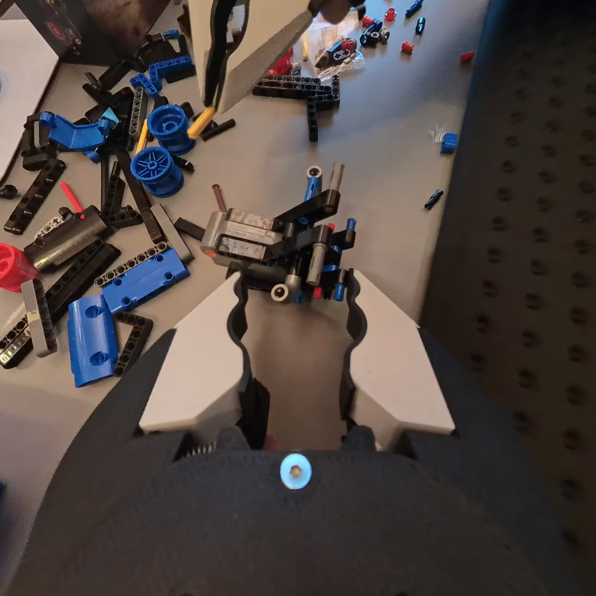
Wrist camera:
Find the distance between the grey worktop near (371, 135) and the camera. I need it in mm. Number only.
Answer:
200
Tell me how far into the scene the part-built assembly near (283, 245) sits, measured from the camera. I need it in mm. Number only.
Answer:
127
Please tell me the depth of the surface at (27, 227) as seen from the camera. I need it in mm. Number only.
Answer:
196
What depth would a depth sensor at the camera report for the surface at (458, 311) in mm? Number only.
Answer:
140
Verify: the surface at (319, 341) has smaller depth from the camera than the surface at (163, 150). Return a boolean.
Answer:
true
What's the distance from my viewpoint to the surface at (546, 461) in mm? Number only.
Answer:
117
